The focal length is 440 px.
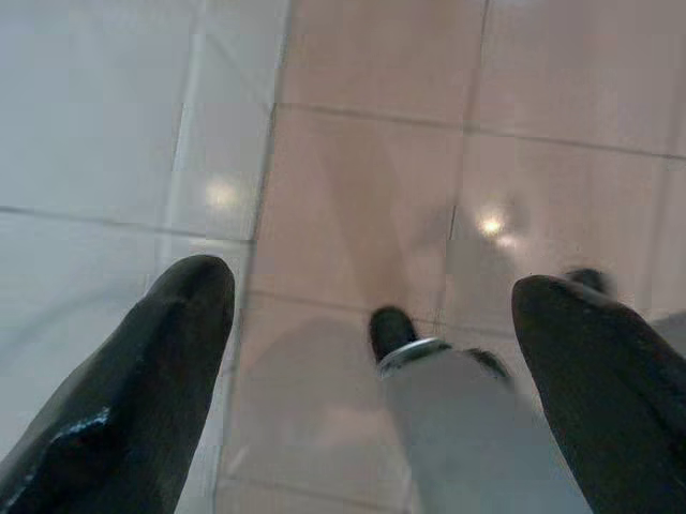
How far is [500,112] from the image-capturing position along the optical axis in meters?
0.659

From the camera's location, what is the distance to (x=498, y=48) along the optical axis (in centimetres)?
66.3

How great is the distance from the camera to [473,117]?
0.661 metres

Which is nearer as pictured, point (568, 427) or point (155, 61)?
point (568, 427)

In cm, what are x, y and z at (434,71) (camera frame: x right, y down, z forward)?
(13.4, -28.2, 66.6)

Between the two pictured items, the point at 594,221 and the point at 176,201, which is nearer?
the point at 176,201

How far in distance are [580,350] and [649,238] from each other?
0.691 m

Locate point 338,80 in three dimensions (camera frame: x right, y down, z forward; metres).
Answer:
(-0.013, -0.270, 0.673)

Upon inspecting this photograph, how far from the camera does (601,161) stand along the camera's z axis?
644 millimetres

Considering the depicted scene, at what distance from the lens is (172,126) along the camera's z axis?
1.423 ft

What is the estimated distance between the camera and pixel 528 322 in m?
0.096

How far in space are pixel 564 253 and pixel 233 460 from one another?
0.589 metres

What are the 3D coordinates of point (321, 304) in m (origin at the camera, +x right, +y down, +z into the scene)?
(-0.039, 0.074, 0.665)

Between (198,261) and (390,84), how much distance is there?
64.1 centimetres

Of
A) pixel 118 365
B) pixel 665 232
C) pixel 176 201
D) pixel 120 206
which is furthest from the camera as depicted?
pixel 665 232

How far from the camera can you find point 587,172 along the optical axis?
0.645 m

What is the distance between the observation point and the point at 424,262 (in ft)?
2.142

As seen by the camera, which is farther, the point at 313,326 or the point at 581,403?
the point at 313,326

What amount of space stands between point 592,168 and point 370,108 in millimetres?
343

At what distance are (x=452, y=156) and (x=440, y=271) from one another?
17.4cm

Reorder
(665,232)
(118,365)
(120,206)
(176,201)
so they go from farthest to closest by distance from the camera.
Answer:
(665,232) > (176,201) > (120,206) > (118,365)

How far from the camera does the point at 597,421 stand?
7.2 centimetres
